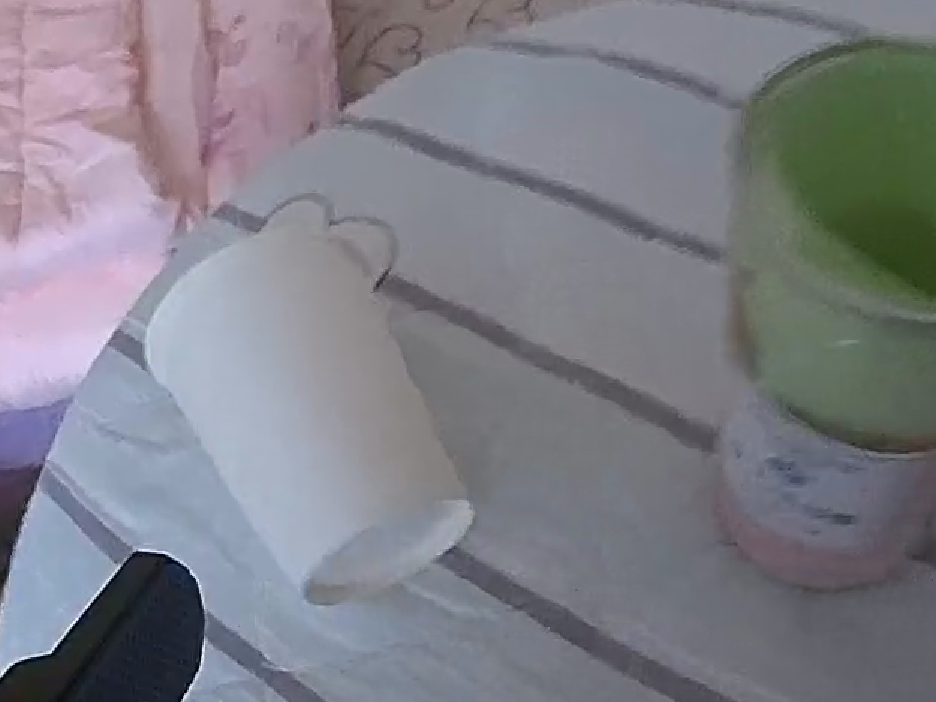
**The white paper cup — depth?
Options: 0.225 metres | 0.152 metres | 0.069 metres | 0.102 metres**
0.225 metres

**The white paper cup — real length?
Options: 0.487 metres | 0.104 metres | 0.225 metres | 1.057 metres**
0.104 metres

